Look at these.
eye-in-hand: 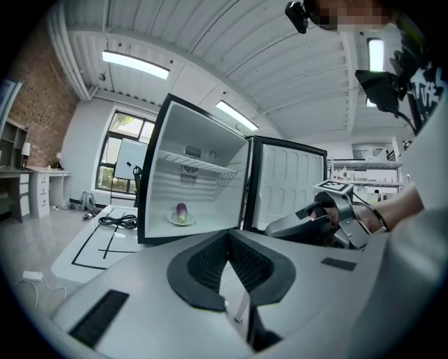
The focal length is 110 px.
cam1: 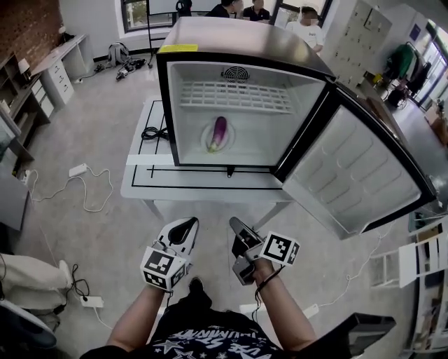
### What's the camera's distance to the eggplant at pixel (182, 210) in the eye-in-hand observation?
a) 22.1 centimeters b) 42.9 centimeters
b

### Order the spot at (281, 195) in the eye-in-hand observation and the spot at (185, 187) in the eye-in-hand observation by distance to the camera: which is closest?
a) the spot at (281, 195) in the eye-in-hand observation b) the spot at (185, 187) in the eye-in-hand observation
a

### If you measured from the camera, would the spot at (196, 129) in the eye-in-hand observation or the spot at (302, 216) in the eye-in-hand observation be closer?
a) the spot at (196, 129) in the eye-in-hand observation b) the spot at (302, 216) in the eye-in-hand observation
b

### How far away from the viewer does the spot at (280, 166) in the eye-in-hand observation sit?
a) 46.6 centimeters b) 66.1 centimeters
a

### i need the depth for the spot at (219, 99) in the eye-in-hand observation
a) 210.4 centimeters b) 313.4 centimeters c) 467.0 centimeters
a

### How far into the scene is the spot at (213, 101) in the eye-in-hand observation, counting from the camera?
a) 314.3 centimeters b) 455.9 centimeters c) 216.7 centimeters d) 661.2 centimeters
c

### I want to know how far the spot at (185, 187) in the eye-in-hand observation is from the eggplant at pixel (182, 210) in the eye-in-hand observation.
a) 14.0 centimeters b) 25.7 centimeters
a

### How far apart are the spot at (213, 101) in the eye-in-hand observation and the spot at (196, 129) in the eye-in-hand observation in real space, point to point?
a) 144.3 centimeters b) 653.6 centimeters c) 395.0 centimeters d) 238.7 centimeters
d

